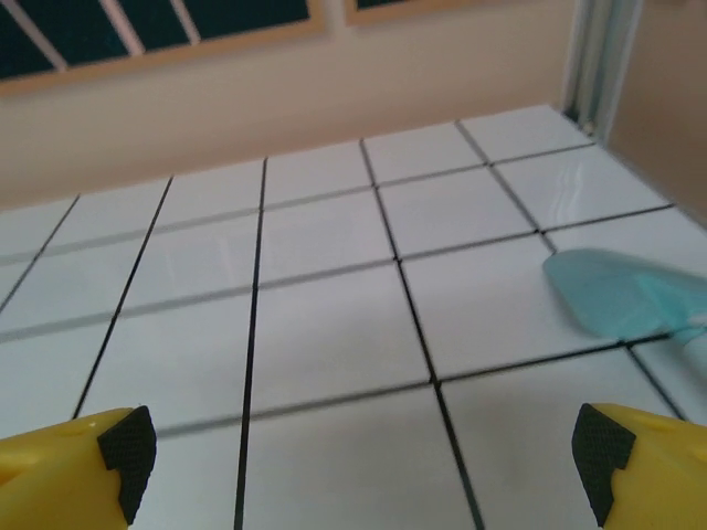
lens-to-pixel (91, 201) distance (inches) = 17
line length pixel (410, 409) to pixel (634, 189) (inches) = 10
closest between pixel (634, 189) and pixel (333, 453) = pixel (333, 453)
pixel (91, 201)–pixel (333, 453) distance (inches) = 15
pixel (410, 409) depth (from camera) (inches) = 9
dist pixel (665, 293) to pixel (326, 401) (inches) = 7
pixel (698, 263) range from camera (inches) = 10
